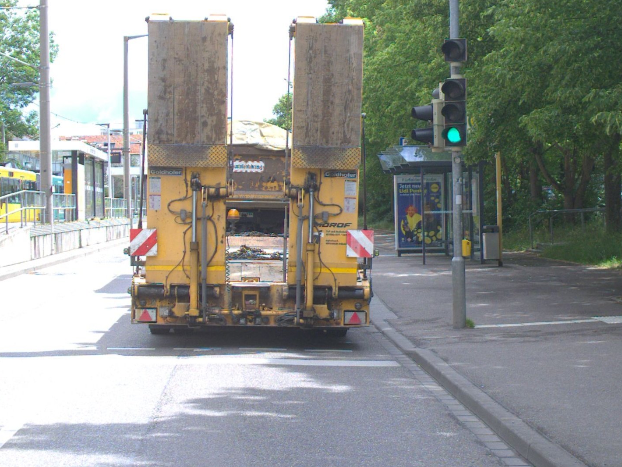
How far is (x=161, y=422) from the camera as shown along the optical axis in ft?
34.7

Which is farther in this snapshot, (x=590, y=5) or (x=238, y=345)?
(x=590, y=5)

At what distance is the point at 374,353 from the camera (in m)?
15.8

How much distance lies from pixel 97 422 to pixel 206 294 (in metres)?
4.87

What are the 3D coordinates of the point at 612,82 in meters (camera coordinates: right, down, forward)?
(3.73, -1.86, 18.71)

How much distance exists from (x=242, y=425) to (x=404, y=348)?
20.2 ft

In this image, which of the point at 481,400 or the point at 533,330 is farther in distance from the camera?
the point at 533,330

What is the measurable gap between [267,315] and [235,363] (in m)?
1.10

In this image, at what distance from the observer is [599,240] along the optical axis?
37039mm

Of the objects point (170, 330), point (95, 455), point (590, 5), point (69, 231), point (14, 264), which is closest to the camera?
point (95, 455)

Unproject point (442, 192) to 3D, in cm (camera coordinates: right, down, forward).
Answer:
(351, -109, 4009)

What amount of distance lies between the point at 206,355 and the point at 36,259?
22.2 metres

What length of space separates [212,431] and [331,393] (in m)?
2.35

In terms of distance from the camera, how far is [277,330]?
15.4 m

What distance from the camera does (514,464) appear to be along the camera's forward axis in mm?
9126

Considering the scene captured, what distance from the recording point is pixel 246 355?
15.2m

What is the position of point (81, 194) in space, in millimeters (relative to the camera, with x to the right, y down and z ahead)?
(-7330, -1242, 47794)

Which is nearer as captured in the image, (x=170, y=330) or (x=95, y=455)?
(x=95, y=455)

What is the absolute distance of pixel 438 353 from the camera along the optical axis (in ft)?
48.8

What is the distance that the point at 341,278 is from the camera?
17544 millimetres

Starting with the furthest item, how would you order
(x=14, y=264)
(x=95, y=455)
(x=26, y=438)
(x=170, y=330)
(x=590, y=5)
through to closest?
(x=14, y=264) → (x=590, y=5) → (x=170, y=330) → (x=26, y=438) → (x=95, y=455)

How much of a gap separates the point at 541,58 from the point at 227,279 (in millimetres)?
7064

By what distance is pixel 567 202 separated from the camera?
44.9 m
